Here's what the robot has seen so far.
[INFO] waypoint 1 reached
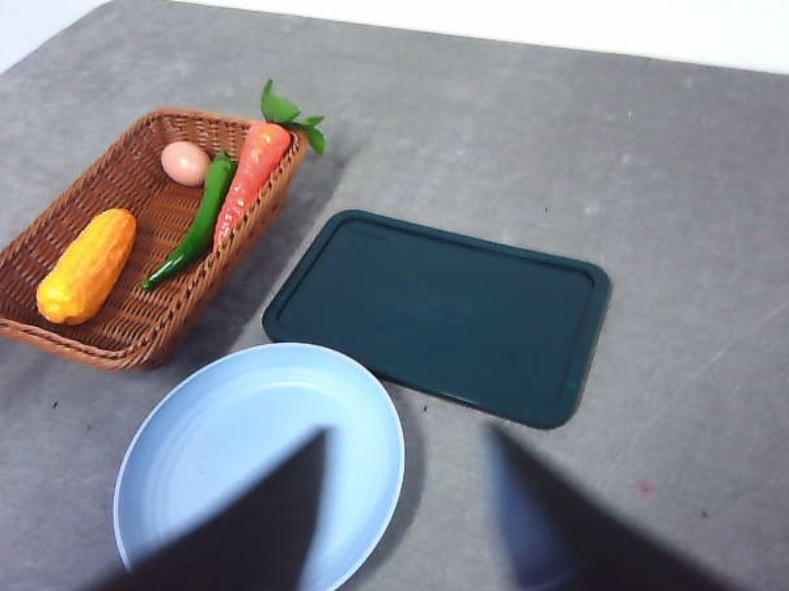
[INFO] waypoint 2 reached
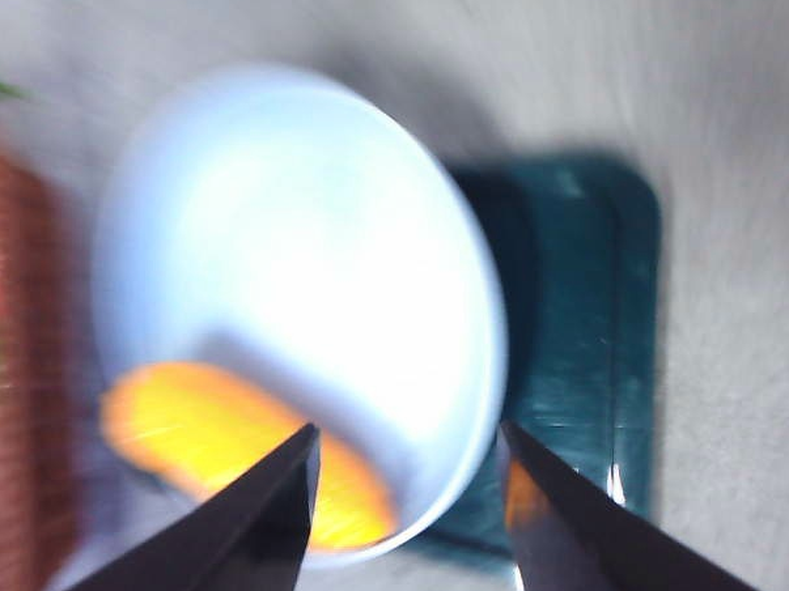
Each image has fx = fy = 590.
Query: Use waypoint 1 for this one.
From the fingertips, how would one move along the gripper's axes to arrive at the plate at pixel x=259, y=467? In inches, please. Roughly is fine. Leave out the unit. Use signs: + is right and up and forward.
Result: (-4, -8, 10)
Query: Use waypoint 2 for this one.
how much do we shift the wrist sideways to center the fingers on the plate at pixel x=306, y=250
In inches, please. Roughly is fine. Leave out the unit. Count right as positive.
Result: -2
